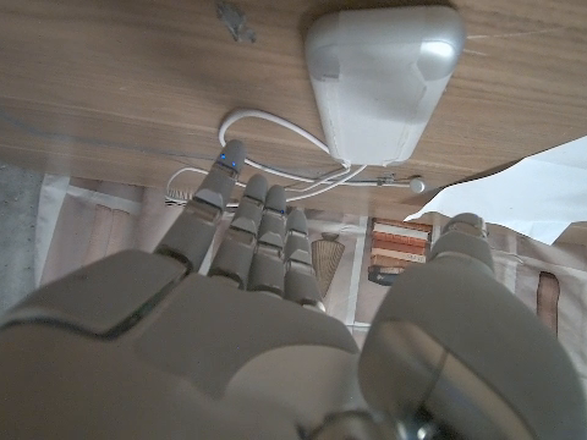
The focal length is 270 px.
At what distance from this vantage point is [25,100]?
24.9 centimetres

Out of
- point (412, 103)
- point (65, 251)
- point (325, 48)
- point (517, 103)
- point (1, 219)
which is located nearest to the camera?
point (325, 48)

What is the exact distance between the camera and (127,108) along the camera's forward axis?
0.236m

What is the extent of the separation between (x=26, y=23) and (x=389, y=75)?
0.192 m

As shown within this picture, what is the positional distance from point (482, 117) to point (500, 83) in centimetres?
3.6

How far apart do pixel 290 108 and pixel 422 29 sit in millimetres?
108

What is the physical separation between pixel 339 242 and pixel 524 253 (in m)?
0.435

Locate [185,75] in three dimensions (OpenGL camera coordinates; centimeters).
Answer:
(-6.9, 8.5, -18.0)

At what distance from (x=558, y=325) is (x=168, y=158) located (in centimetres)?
85.9

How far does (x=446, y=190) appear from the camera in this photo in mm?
328

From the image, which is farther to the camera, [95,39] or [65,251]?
[65,251]

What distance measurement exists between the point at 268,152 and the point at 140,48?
0.147 m

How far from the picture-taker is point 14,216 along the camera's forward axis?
546mm

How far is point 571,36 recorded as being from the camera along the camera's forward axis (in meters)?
0.113

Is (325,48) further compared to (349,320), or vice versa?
(349,320)

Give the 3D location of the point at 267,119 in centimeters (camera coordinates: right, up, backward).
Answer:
(-2.0, 7.2, -21.5)

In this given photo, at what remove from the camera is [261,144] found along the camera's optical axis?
27.8 centimetres

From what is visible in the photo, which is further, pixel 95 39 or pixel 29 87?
pixel 29 87

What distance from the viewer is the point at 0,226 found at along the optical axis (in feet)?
1.719

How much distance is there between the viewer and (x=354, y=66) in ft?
0.397

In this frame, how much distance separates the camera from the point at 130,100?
0.730 feet

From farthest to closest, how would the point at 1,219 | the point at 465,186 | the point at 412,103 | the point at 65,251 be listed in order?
the point at 65,251, the point at 1,219, the point at 465,186, the point at 412,103

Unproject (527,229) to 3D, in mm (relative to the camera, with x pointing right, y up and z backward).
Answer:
(387, -14, -433)
